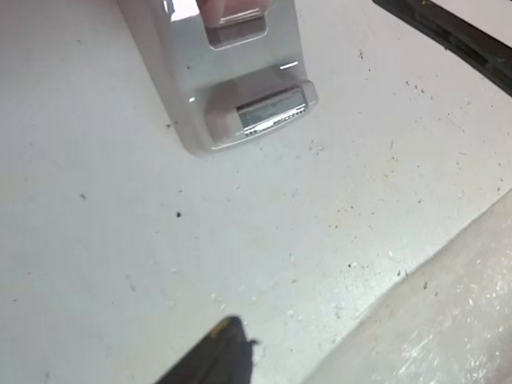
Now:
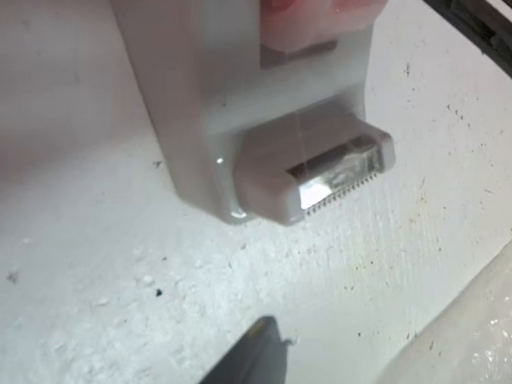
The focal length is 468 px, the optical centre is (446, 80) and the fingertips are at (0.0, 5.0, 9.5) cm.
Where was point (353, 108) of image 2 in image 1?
[287, 68]
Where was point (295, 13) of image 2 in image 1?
[212, 2]
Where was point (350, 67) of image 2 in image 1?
[284, 42]
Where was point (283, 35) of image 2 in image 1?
[210, 18]
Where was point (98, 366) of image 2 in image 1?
[144, 260]
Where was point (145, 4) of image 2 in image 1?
[136, 16]
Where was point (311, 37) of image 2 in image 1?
[221, 15]
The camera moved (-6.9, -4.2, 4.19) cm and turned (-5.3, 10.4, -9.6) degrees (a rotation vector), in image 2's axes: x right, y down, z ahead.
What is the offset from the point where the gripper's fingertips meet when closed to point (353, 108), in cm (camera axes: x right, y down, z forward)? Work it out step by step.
Match in image 1: (287, 68)
Lens distortion: small
Without the rotation = (287, 68) rotated by (5.3, -10.4, 9.6) degrees = (192, -15)
Shift in x = 192 − 353 = -161 px
Pixels from centre = 192 − 446 = -254 px
Depth = (focal length × move right − pixels from centre × move ahead) / shift = (468 × (-6.9) − (-254) × 4.19) / (-161) = (-3229.2 − (-1064.26)) / (-161) = -2164.94 / (-161) = 13.4 cm
Right of the camera = (x − centre x) × depth / focal length = (353 − 446) × 13.4 / 468 = -2.7 cm
Down from the camera = (y − centre y) × depth / focal length = (108 − 80) × 13.4 / 468 = 0.8 cm
From the fingertips = (right, down, depth) − fingertips = (-2.7, 0.8, 13.4) − (0.0, 5.0, 9.5) = (-2.7, -4.2, 3.9) cm
If I closed now, would that point be between the fingertips? no
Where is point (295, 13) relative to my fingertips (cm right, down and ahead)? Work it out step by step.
Match in image 1: (212, 2)
Lens distortion: small
Without the rotation = (212, 2) rotated by (5.3, -10.4, 9.6) degrees = (110, -107)
Shift in x = 110 − 295 = -185 px
Pixels from centre = 110 − 446 = -336 px
Depth = (focal length × move right − pixels from centre × move ahead) / shift = (468 × (-6.9) − (-336) × 4.19) / (-185) = (-3229.2 − (-1407.84)) / (-185) = -1821.36 / (-185) = 9.8 cm
Right of the camera = (x − centre x) × depth / focal length = (295 − 446) × 9.8 / 468 = -3.2 cm
Down from the camera = (y − centre y) × depth / focal length = (13 − 80) × 9.8 / 468 = -1.4 cm
From the fingertips = (right, down, depth) − fingertips = (-3.2, -1.4, 9.8) − (0.0, 5.0, 9.5) = (-3.2, -6.4, 0.3) cm
If I closed now, would that point be between the fingertips? no
